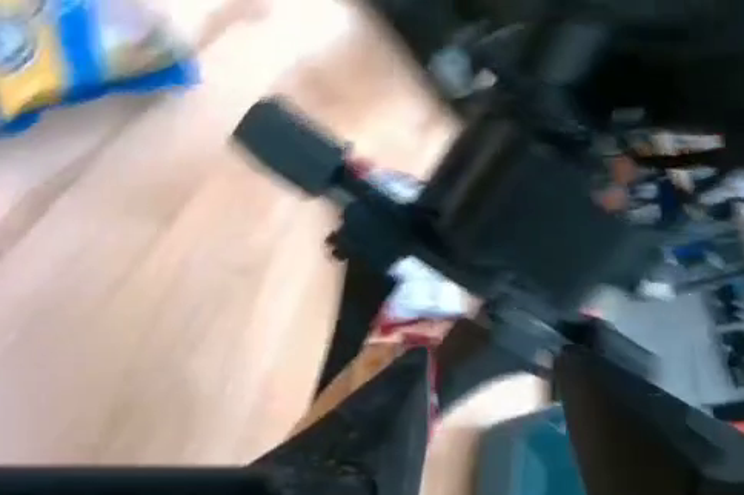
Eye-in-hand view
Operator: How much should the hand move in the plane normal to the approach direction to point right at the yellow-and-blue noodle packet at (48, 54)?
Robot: 18.7 centimetres to the left, then 7.2 centimetres up
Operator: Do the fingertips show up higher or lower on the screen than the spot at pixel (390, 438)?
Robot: higher
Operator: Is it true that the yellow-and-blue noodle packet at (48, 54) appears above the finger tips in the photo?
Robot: yes
